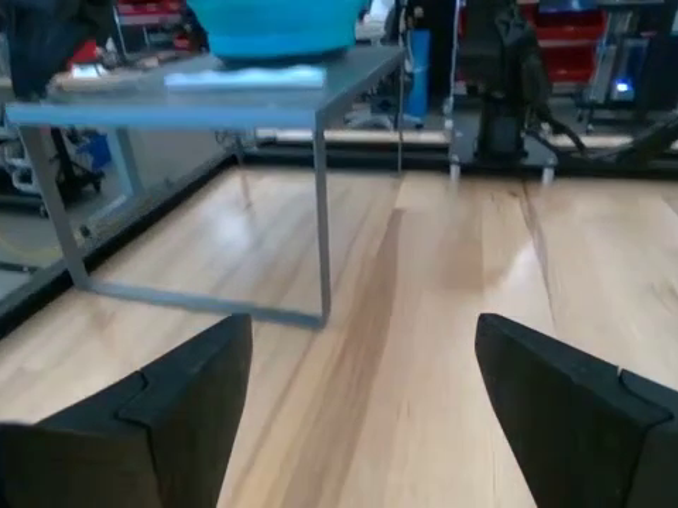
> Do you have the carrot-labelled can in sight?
no
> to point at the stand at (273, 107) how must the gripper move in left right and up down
left: 41 mm and up: 47 mm
